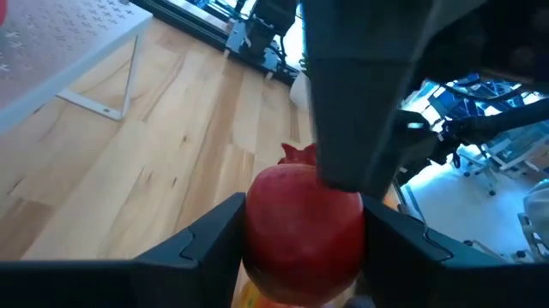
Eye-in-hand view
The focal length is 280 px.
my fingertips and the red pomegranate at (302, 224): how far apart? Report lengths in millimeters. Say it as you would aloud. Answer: Twenty-eight millimetres.
